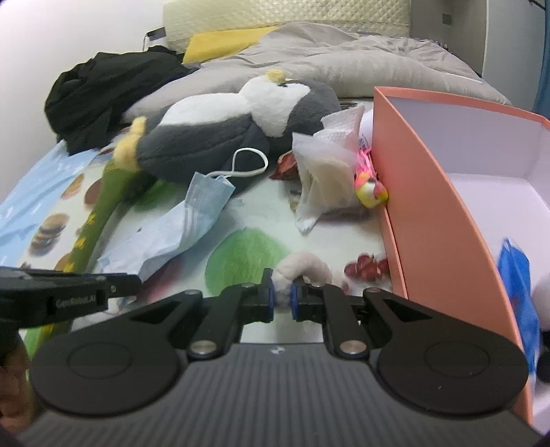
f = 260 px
| est. distance the orange box at (430,193) to pixel (89,146) | 730 mm |
| the grey duvet at (344,58) depth (from camera) | 519 mm |
| camera-to-pixel (89,146) distance | 526 mm |
| the orange box at (430,193) depth | 131 mm |
